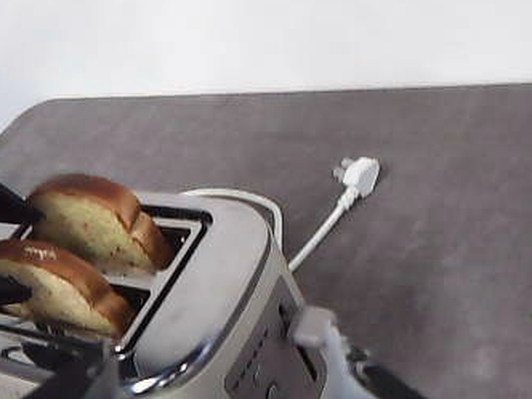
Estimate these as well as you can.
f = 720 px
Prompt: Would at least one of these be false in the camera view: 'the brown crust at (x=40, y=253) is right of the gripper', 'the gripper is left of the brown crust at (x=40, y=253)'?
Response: yes

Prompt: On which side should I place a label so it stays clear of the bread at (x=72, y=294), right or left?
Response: right

